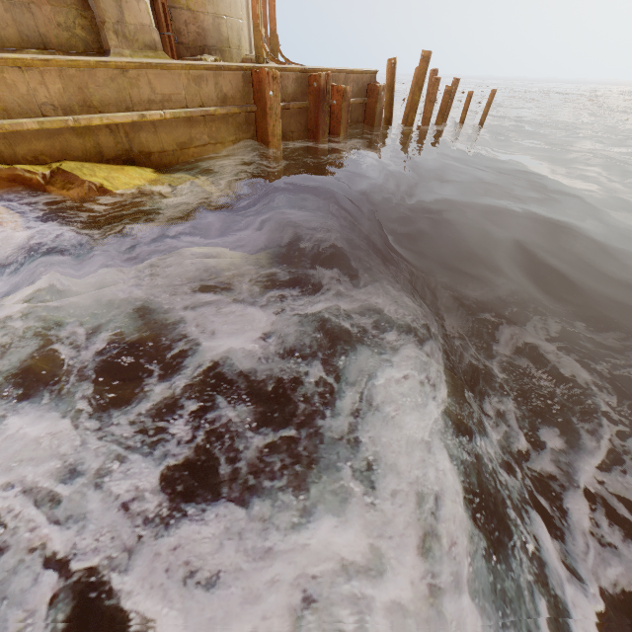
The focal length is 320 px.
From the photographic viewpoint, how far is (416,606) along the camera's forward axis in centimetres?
143

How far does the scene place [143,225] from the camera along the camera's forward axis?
17.4 ft

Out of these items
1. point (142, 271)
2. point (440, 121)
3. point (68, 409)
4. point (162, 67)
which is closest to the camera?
point (68, 409)

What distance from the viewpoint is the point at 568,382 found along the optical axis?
10.4 ft

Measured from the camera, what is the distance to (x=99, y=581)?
1.65 metres

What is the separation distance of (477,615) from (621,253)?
661 cm

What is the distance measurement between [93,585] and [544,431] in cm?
333

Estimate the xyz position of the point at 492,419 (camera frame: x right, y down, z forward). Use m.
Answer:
(1.57, 0.92, 2.81)

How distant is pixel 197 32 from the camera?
7.52 meters

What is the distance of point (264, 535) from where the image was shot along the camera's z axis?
1706mm

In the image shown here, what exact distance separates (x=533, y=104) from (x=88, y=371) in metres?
47.6

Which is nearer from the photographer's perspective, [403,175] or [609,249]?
[609,249]

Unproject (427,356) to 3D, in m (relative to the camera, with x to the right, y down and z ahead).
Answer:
(1.20, 0.44, 3.40)

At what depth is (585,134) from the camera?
17016 millimetres

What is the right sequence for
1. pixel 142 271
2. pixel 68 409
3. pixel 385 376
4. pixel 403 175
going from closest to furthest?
1. pixel 68 409
2. pixel 385 376
3. pixel 142 271
4. pixel 403 175

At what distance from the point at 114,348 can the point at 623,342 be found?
5361 mm

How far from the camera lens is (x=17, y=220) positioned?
14.1 feet

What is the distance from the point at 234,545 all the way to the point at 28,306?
278cm

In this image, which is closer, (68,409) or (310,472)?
(310,472)

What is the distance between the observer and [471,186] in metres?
8.65

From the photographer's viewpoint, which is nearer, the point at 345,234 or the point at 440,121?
the point at 345,234

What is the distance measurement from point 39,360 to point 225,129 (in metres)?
5.80

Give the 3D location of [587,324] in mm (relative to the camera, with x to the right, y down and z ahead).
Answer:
(3366, 104, 3924)
